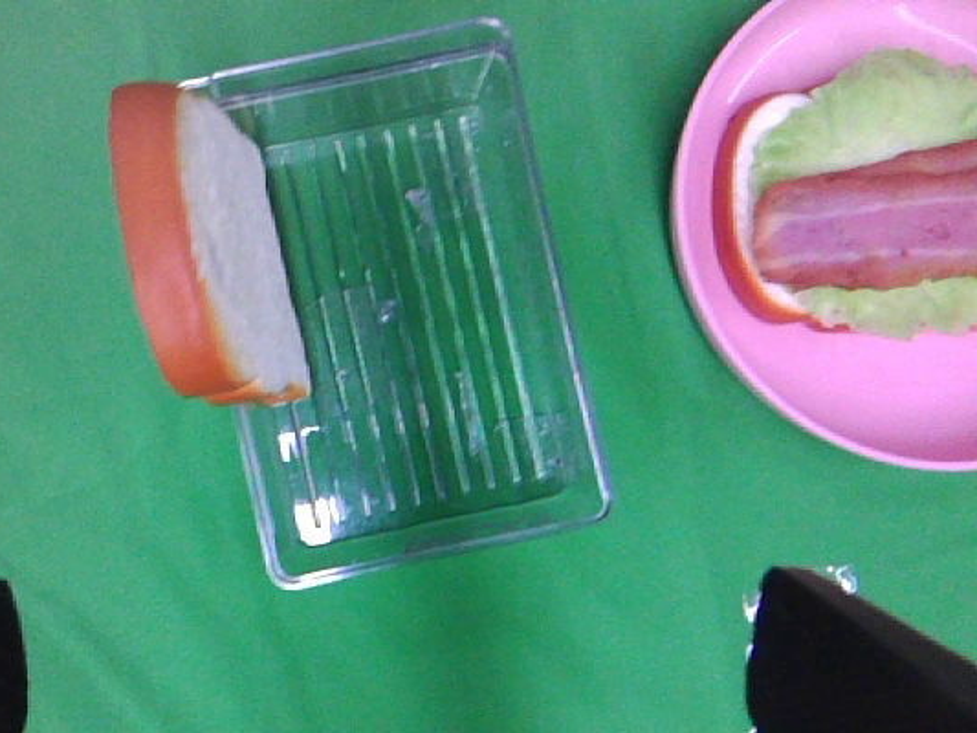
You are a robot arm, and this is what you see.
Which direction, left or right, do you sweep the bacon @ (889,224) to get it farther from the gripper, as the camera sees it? Right.
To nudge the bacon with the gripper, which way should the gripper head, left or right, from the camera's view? Right.
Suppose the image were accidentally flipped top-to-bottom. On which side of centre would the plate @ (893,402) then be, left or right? Right.
